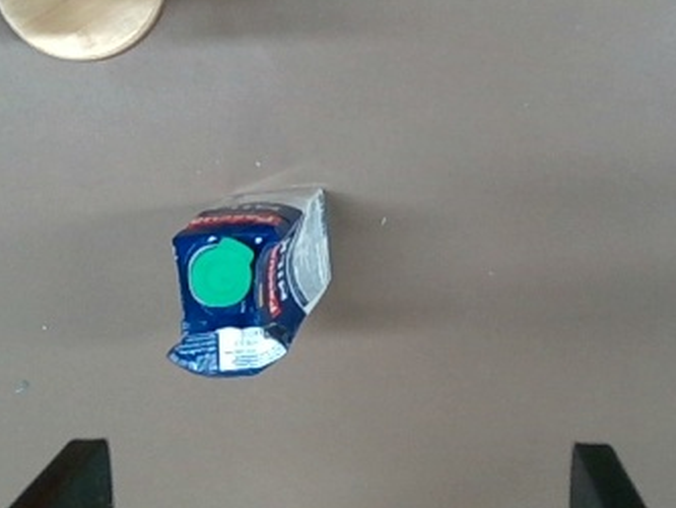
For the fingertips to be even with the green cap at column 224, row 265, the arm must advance 0.240 meters.
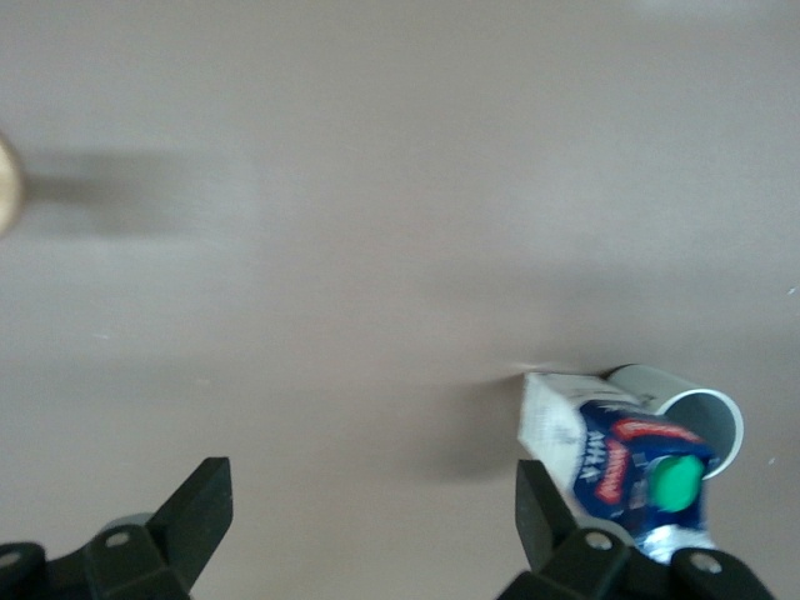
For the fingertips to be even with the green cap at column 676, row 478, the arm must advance 0.130 meters.
